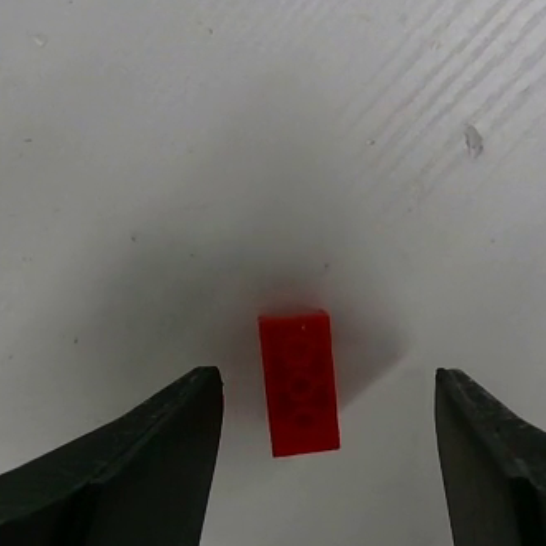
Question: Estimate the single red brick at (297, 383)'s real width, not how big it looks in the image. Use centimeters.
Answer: 1.5 cm.

